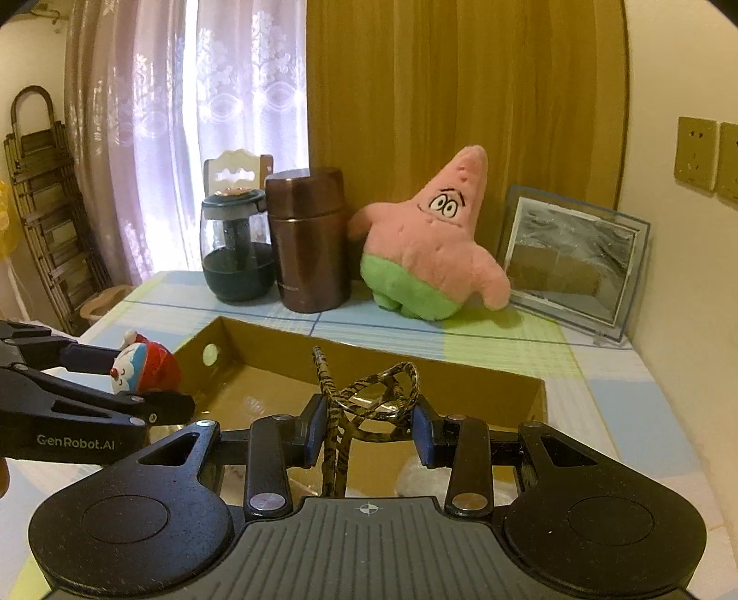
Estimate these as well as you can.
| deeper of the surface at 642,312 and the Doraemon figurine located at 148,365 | the surface at 642,312 |
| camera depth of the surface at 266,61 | 103.6 cm |
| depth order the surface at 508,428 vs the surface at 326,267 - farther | the surface at 326,267 |
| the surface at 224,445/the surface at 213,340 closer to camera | the surface at 224,445 |
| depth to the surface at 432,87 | 40.1 cm |
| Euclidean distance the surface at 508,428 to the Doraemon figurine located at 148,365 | 29.4 cm |
